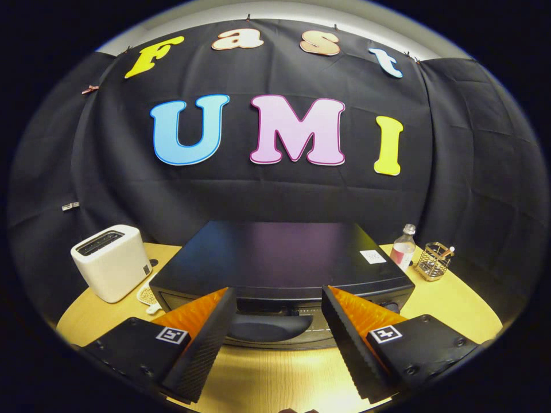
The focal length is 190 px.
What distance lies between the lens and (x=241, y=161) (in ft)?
2.155

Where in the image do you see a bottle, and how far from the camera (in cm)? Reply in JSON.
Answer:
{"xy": [403, 248], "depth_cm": 37.4}

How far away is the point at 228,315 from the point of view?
0.110m

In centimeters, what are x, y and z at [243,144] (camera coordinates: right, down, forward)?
(-11.8, -25.9, 64.1)

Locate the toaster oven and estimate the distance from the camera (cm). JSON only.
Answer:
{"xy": [282, 264], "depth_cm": 23.1}

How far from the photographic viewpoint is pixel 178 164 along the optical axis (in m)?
0.628

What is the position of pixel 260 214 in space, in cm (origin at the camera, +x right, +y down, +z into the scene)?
(-5.8, 3.6, 71.3)

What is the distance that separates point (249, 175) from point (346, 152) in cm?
39.4

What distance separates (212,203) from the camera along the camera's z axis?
2.236 ft

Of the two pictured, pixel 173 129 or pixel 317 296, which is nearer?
pixel 317 296

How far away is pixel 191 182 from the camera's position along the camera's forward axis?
652 millimetres

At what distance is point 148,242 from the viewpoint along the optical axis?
2.237 feet

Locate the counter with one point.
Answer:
[457, 310]

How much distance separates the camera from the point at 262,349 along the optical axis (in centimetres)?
22.8

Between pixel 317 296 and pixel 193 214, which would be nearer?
pixel 317 296

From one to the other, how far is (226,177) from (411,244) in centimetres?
63.6

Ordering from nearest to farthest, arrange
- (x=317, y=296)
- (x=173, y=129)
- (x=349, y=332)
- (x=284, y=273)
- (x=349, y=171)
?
(x=349, y=332), (x=317, y=296), (x=284, y=273), (x=173, y=129), (x=349, y=171)

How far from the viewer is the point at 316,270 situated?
0.709 feet

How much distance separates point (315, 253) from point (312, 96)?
0.689 m

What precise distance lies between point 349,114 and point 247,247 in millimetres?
721
